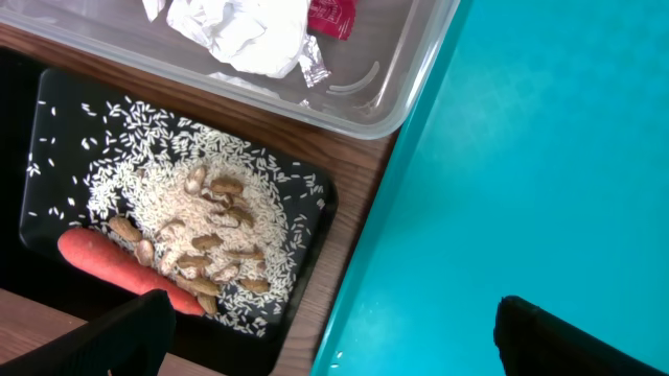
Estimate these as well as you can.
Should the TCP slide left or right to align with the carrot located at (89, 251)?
left
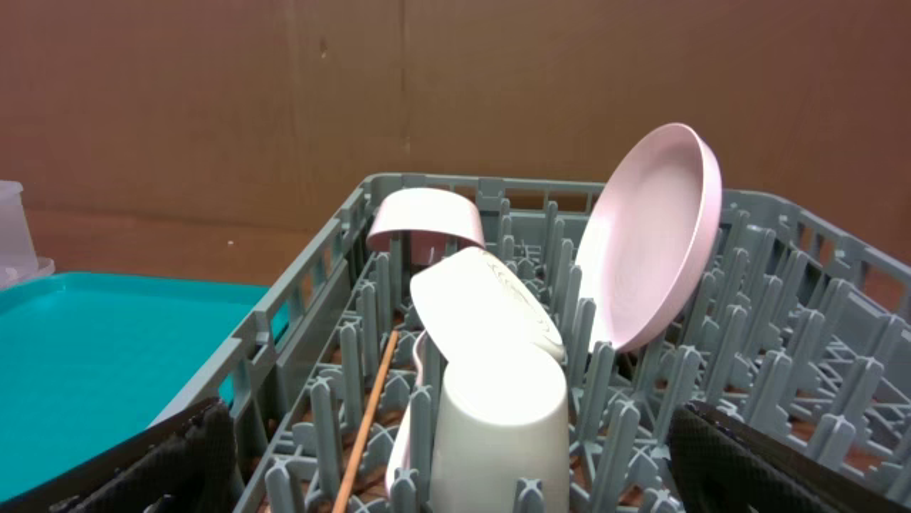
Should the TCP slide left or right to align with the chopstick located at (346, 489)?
left
